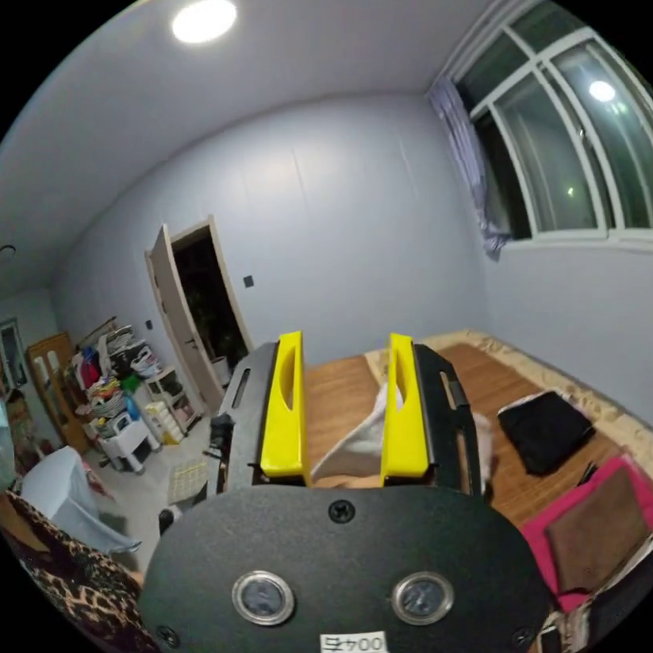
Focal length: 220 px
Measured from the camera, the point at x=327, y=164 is 6.7 ft away.
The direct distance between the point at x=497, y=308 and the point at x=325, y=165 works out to 7.9 ft.
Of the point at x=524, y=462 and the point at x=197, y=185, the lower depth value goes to the point at x=524, y=462.
